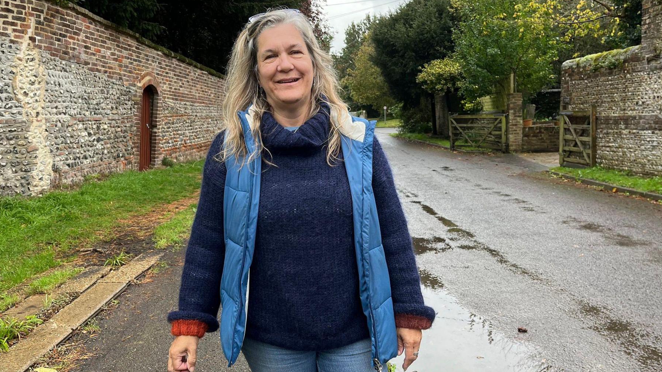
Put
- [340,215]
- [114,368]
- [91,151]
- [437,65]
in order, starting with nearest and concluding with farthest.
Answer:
[340,215], [114,368], [91,151], [437,65]

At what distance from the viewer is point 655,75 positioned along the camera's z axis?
12.2m

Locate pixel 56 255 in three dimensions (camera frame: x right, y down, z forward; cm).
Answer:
(-299, 76, 586)

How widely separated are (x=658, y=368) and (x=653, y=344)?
42 cm

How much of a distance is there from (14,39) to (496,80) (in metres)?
18.7

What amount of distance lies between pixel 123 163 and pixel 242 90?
423 inches

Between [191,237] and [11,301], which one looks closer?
[191,237]

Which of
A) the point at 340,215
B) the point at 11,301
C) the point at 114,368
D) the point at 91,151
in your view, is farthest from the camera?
the point at 91,151

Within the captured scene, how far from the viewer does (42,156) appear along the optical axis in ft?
28.3

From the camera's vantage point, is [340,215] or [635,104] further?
[635,104]

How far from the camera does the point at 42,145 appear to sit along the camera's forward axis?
865 cm

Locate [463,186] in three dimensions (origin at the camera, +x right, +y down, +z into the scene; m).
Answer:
(3.07, 0.02, 12.54)

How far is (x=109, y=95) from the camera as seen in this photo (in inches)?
440

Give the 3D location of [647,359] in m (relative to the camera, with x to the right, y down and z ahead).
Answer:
(2.18, 1.20, 3.73)

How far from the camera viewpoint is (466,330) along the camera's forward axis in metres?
4.28

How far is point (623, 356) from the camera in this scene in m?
3.77

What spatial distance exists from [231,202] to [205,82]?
16619 mm

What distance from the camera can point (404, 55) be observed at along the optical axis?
3094cm

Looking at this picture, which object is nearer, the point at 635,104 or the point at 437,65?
the point at 635,104

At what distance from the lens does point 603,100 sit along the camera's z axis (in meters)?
14.2

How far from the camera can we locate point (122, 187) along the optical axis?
9.89 metres

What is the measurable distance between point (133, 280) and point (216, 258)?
11.7ft

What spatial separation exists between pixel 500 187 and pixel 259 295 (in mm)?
11299
